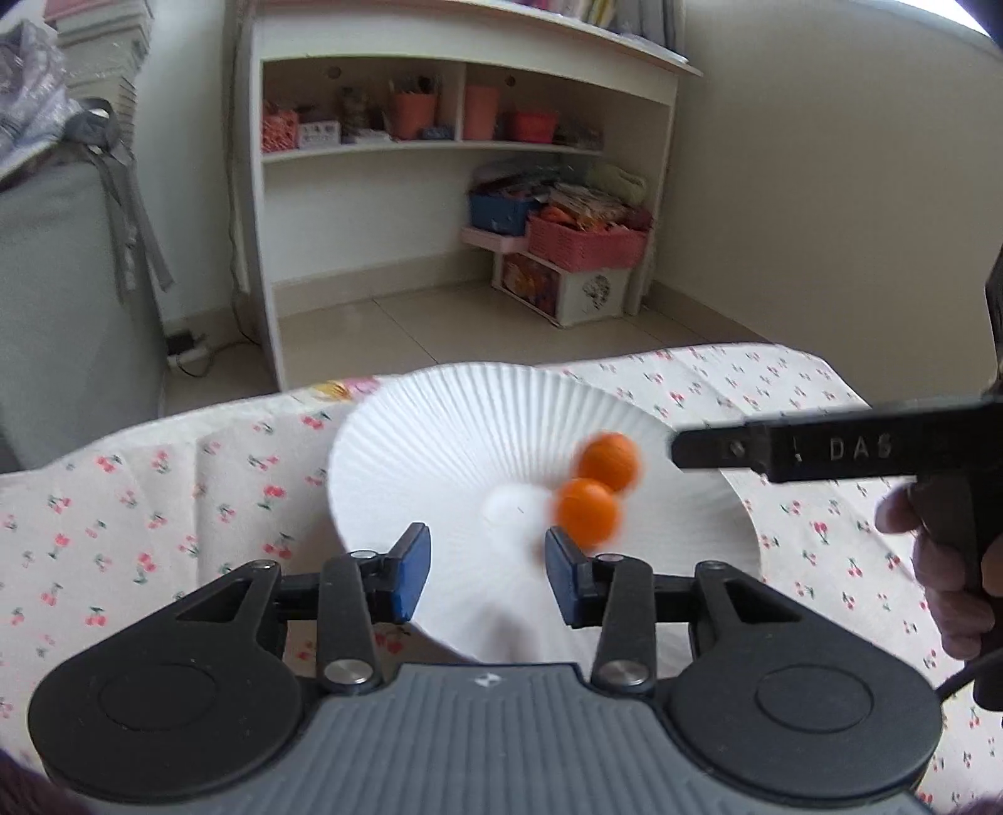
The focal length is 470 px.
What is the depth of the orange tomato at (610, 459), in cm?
23.5
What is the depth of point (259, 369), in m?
0.91
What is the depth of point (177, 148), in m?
0.70
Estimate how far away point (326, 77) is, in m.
0.79
